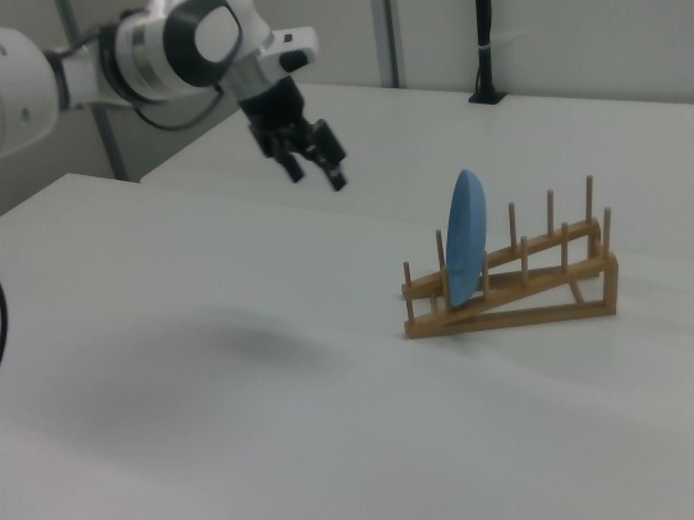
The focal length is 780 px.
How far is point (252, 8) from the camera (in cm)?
89.9
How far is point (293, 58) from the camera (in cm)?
91.2
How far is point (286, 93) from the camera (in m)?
0.952
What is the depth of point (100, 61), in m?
0.845
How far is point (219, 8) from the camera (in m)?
0.829
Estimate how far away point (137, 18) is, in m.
0.828
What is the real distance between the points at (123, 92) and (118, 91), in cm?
0.6
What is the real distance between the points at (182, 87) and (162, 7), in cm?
8.4
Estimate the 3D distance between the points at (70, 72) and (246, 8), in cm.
20.6
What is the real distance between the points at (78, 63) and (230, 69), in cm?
16.8
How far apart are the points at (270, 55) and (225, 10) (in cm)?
8.4
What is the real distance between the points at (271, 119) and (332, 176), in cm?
11.2
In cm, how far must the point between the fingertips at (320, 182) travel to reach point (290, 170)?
4.8
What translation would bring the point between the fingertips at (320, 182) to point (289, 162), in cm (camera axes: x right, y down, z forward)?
-4.3, -2.8, 1.2
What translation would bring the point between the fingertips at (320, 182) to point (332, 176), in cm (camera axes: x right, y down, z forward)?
2.0, -0.2, -5.2
